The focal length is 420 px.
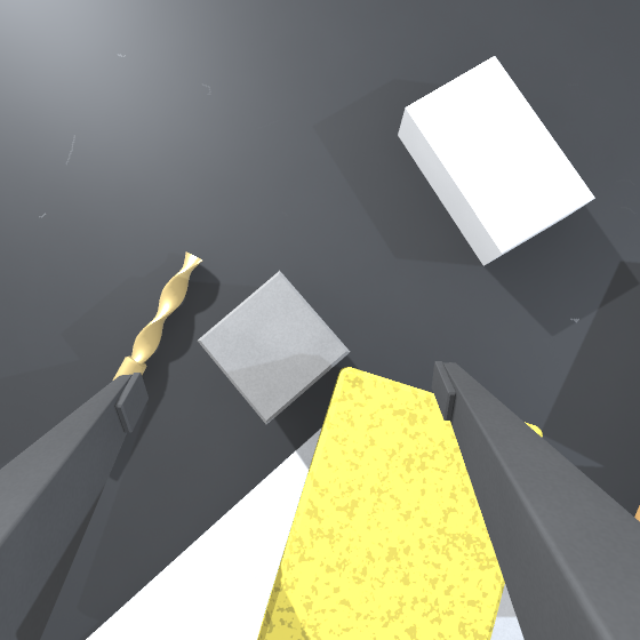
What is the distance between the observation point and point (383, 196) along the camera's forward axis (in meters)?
0.19

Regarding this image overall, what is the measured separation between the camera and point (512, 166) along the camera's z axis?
170 mm

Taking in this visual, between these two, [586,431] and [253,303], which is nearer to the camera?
[253,303]

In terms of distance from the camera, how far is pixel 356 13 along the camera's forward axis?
7.99 inches

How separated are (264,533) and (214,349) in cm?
8.5

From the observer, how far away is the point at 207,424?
184 millimetres

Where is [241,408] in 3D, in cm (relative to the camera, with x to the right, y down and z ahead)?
(-3.4, 3.9, 18.5)

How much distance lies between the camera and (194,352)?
0.19m

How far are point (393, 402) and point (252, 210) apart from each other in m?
0.11

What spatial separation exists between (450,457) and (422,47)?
0.18m

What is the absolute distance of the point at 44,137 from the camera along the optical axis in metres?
0.20

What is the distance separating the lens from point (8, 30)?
20.8 centimetres

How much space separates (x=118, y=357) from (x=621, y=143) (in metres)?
0.24

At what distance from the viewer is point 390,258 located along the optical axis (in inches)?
7.46

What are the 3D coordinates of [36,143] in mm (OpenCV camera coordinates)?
(-135, -84, 201)

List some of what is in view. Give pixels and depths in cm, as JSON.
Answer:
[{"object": "sponge", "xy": [385, 527], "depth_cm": 13.8}, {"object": "block", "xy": [273, 346], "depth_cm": 14.8}]

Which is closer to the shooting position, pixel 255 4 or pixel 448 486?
pixel 448 486
